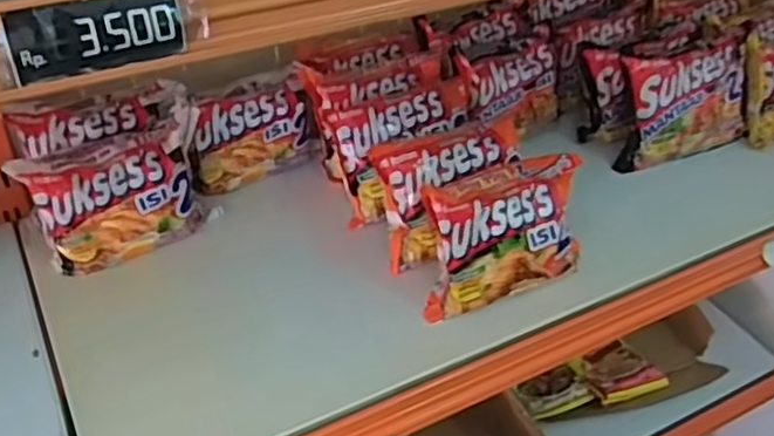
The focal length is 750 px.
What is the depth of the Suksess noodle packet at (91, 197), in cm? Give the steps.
Edge pixels: (7, 177), (190, 114)
Real size ≈ 17.0 cm
Size in pixels = √((190 - 7)² + (177 - 114)²) = 194 px
Distance from the camera = focal length × real size / size in pixels = 750 × 17.0 / 194 = 65.7 cm
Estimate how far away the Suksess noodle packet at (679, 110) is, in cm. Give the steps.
Edge pixels: (738, 35), (614, 169)
Real size ≈ 19.5 cm
Size in pixels = √((738 - 614)² + (169 - 35)²) = 183 px
Distance from the camera = focal length × real size / size in pixels = 750 × 19.5 / 183 = 79.9 cm
